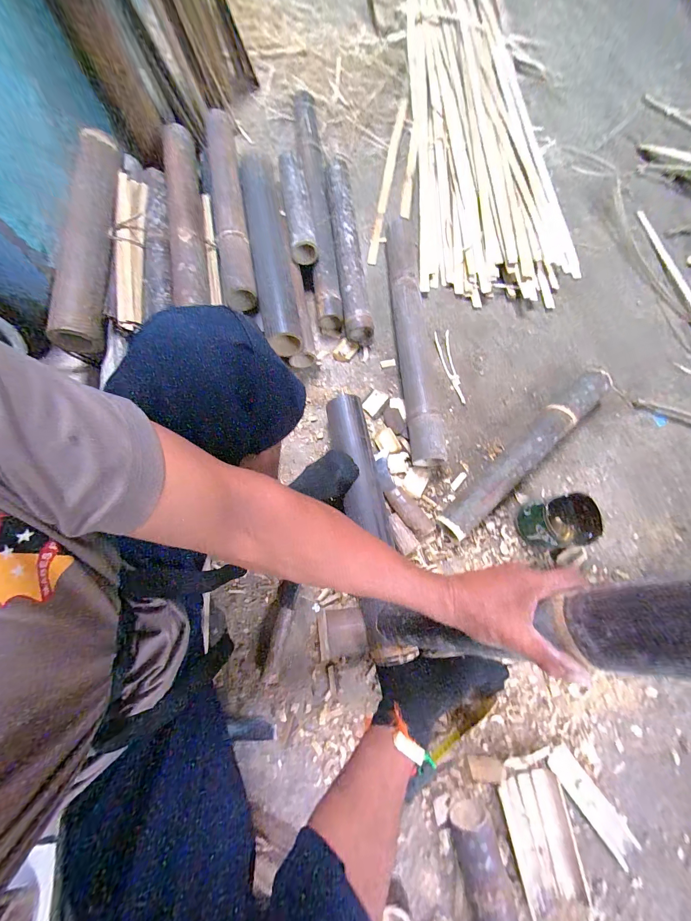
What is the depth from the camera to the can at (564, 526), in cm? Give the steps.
Opposite edges: (516, 531), (601, 514)
Actual size across the view ≈ 16.5 cm
Size in the image = √((601 − 516)² + (531 − 514)²) = 87 px
Focal length ≈ 320 px
Depth = focal length × actual size / size in the image = 320 × 16.5 / 87 = 60.7 cm
